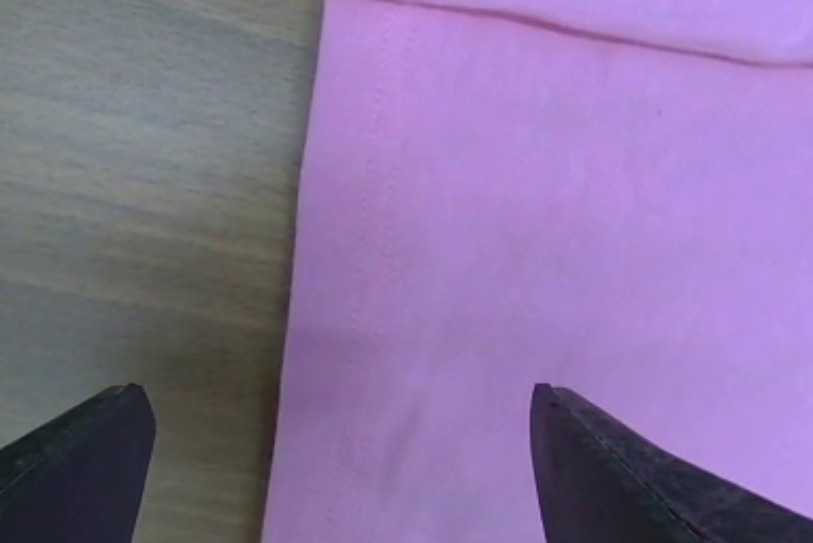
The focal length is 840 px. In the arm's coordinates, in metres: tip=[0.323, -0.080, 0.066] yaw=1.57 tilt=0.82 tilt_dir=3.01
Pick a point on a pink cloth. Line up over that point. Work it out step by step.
Pink cloth: pixel (679, 118)
Going straight down, the gripper lands at: (317, 361)
Error right in the image ≈ 0.091 m
Error up in the image ≈ 0.059 m
Image right, in the arm's axes = (cos(yaw), sin(yaw)) = (cos(1.57), sin(1.57)) = (0.001, 1.000)
Image up, in the arm's axes = (-sin(yaw), cos(yaw)) = (-1.000, 0.001)
Move = error right * image right + error up * image up = 0.091 * (0.001, 1.000) + 0.059 * (-1.000, 0.001) = (-0.059, 0.091) m
New position = tip + move = (0.323, -0.080) + (-0.059, 0.091) = (0.264, 0.011) m
Distance to move = sqrt((-0.059)^2 + 0.091^2) = 0.108 m
Lined up already (within 0.02 m)? 0.108 >= 0.02, so no
